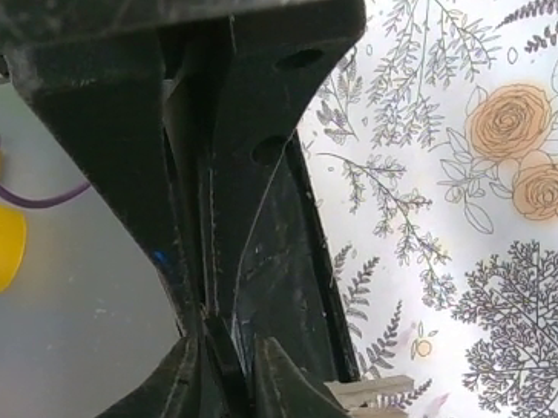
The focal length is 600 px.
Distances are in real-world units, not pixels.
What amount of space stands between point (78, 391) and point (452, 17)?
1.255 feet

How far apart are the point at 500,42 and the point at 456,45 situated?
0.079 feet

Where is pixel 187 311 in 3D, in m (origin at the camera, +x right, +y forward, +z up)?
(-0.026, 0.166, -0.029)

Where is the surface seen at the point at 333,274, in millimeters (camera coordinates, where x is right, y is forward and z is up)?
(30, 343, -38)

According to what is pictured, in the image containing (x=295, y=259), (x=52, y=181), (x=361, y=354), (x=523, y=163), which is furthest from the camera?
(x=52, y=181)

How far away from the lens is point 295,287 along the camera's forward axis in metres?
0.358

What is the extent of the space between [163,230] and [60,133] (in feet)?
0.146

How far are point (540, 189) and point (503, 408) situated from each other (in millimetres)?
100

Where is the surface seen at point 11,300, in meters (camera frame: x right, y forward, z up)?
(-0.276, 0.595, -0.094)

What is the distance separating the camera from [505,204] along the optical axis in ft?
0.960

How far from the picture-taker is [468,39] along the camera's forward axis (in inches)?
13.18

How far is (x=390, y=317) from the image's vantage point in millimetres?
311

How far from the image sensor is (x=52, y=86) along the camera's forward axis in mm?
86

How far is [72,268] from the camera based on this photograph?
0.531 m

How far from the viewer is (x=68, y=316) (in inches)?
20.25

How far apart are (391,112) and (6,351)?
0.446 meters

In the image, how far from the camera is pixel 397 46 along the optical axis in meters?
0.365

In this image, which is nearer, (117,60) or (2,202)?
(117,60)

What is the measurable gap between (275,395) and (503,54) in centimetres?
26.9

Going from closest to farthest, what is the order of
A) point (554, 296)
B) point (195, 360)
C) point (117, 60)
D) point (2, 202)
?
point (117, 60), point (195, 360), point (554, 296), point (2, 202)

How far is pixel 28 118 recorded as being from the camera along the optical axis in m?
0.695

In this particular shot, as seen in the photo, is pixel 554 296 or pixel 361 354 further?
pixel 361 354

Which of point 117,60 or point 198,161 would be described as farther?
point 198,161
